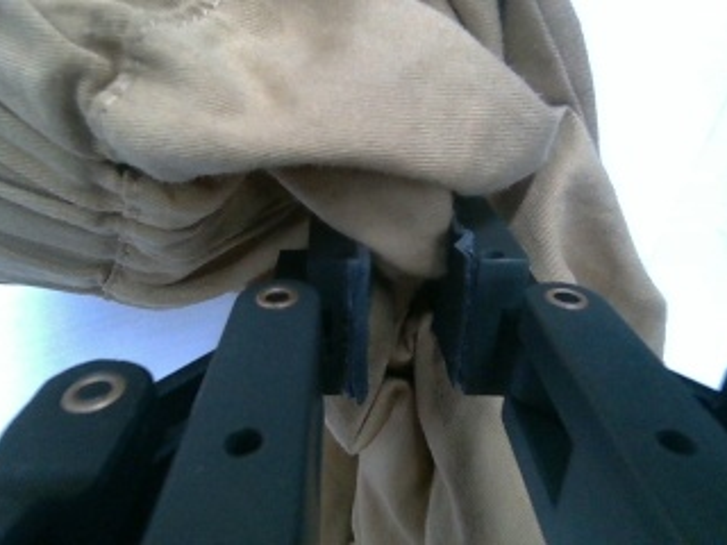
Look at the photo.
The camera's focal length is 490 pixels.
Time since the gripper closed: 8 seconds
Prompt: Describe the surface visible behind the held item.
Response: A bright, pale, plain surface

Prompt: Work out how far the tan cloth at <357, 148> is from the camera's viewpoint. Give it in cm.
Response: 7.8

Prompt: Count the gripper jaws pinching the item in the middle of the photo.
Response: There are two gripper jaws.

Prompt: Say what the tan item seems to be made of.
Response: Woven fabric

Prompt: What distance is there between the point at <17, 80> and the tan cloth at <357, 148> (cm)?
Response: 4.9

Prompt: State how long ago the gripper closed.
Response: 8 seconds

